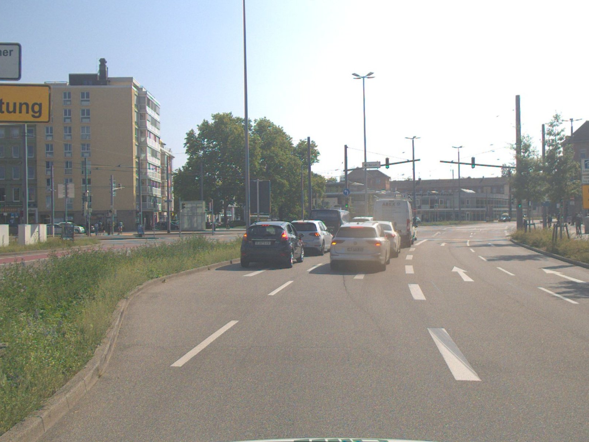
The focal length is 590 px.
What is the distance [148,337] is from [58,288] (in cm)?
372

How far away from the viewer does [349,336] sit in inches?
312

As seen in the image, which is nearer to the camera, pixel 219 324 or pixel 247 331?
pixel 247 331

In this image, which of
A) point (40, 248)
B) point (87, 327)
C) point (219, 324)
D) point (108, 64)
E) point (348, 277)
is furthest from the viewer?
point (40, 248)

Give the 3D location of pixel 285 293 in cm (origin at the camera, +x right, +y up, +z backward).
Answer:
(-20, -144, -1242)

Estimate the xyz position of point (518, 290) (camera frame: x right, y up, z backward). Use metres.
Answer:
(5.04, -1.50, -13.26)

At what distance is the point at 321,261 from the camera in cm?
2175

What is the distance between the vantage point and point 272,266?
19635 mm

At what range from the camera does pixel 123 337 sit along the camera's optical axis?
7.79 m

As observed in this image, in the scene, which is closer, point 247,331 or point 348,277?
point 247,331

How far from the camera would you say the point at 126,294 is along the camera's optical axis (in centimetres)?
1069

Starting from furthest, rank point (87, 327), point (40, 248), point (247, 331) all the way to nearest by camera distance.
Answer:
1. point (40, 248)
2. point (247, 331)
3. point (87, 327)

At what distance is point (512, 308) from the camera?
10.5 metres

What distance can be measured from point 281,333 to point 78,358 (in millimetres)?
3071

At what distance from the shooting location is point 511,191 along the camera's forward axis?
39.0 meters

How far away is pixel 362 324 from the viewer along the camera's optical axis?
29.1 feet

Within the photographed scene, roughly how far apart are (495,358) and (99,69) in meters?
5.05

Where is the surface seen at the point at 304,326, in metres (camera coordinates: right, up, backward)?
(0.14, -1.46, -8.66)

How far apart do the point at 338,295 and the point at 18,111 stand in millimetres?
7851

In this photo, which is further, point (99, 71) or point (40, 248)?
point (40, 248)

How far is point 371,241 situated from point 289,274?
270 cm

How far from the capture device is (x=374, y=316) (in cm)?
970

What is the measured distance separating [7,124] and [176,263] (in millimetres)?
10453
